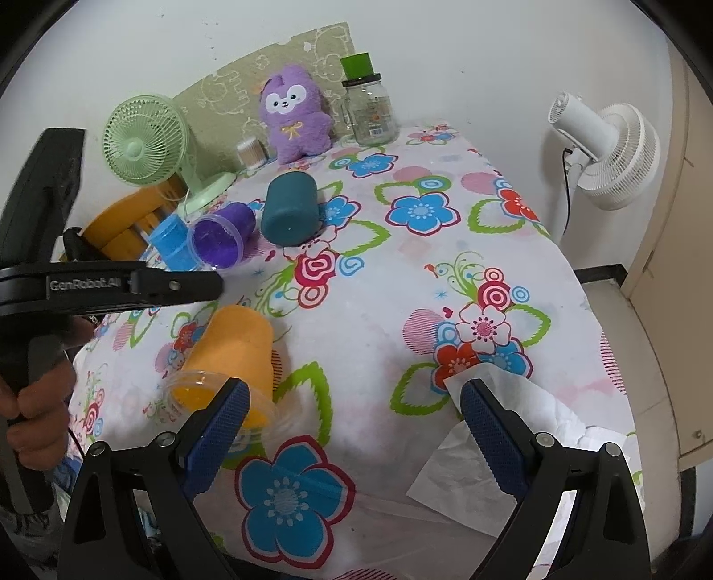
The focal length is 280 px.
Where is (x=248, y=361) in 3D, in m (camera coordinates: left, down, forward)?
(0.065, 0.034, 0.158)

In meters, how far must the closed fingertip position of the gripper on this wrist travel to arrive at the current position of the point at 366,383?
0.054

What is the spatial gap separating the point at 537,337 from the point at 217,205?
1.917ft

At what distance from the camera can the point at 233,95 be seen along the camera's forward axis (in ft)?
1.523

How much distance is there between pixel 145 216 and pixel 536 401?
1.015m

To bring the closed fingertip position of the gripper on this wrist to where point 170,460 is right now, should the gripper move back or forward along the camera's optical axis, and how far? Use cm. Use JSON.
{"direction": "back", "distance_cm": 7.4}

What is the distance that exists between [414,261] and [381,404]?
131 mm

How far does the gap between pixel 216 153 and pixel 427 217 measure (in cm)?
61.9

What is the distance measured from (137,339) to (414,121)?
2.260ft

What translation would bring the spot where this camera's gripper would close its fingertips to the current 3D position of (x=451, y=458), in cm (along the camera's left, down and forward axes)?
(-5.4, 5.0, 0.3)

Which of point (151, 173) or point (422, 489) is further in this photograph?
point (151, 173)

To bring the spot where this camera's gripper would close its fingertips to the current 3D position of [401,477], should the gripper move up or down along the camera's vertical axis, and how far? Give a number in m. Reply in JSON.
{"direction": "down", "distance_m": 0.063}

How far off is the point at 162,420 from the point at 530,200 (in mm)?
938

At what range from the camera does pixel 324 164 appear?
1.491ft

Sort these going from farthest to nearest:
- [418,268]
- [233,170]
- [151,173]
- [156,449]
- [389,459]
[233,170], [151,173], [418,268], [389,459], [156,449]

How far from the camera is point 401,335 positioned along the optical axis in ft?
0.644

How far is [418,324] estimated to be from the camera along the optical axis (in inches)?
7.79

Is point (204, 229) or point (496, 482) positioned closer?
point (496, 482)

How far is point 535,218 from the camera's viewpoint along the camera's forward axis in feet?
0.777

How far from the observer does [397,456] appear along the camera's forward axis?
145 mm

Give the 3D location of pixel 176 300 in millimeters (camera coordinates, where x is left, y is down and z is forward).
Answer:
(101, -3, 133)

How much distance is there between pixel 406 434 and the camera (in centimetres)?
15.2

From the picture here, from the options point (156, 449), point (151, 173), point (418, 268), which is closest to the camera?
point (156, 449)

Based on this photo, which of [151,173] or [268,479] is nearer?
[268,479]

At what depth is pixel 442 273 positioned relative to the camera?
22.2 cm

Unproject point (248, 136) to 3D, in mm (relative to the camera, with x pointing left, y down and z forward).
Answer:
(265, -423, 557)

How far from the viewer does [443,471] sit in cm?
12.9
